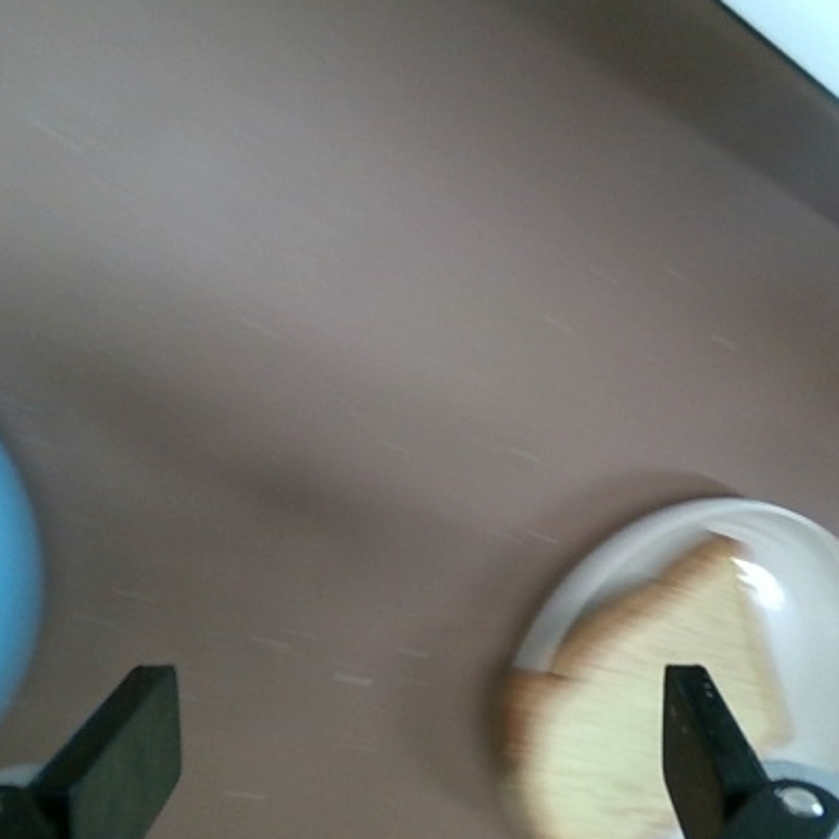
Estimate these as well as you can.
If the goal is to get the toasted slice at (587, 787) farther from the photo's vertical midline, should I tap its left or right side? left
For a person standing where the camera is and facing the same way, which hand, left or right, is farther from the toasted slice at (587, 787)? left
